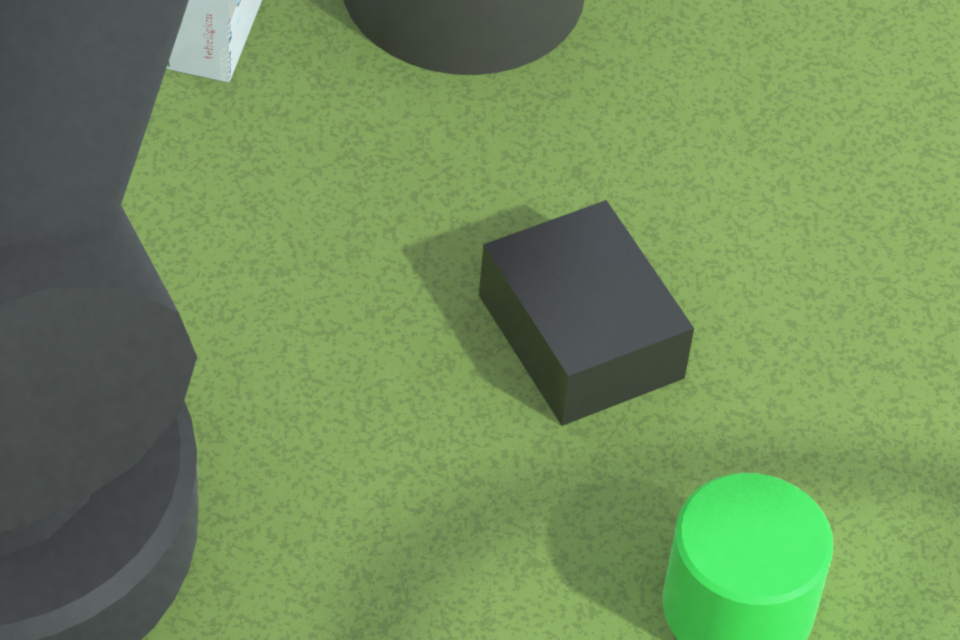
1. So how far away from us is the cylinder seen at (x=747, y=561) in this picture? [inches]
~29.5 inches.
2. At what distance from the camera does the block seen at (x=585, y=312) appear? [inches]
~31.9 inches.
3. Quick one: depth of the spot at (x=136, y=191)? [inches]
~33.7 inches.
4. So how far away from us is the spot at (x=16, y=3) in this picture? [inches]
~23.6 inches.
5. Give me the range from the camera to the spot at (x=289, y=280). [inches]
~33.1 inches.
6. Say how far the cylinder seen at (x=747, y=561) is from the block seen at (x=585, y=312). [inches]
~3.8 inches.
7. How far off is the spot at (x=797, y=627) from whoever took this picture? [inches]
~29.9 inches.
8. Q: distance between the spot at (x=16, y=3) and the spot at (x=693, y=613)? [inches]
~10.2 inches.
